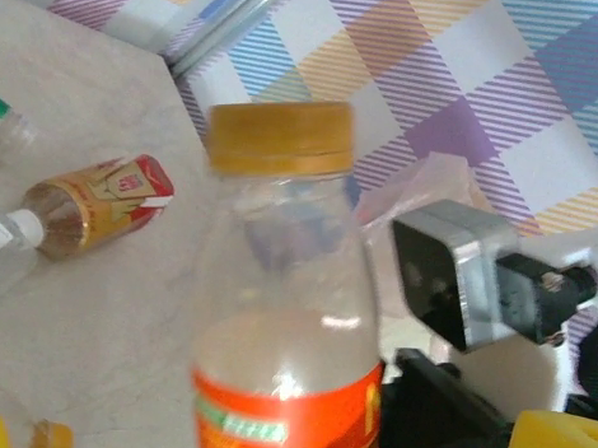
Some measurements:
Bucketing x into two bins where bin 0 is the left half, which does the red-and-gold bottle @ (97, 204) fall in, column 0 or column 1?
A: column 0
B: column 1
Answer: A
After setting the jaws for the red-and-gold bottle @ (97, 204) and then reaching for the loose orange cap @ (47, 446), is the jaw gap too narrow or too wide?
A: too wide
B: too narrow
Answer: A
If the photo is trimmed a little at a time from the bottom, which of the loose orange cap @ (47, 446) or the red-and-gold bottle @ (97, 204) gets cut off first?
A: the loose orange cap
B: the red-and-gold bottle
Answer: A
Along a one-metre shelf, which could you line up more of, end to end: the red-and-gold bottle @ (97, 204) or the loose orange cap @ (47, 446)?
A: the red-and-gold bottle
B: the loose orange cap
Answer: B
